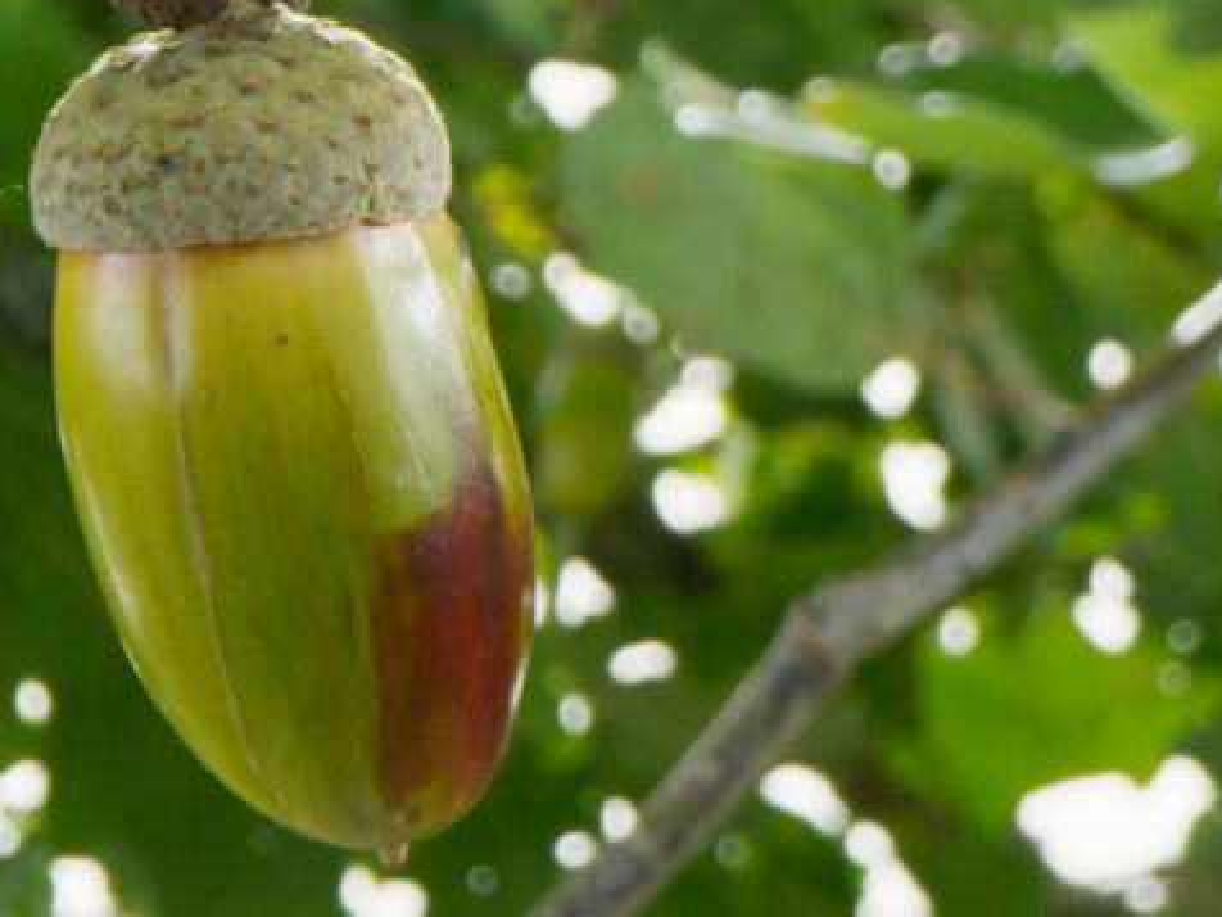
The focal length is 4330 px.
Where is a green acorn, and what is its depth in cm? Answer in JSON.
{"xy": [286, 386], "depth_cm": 15.4}
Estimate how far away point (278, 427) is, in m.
0.154
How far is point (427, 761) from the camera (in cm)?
15.8
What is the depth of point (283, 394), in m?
0.154
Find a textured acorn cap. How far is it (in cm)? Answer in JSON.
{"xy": [237, 139], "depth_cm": 15.6}
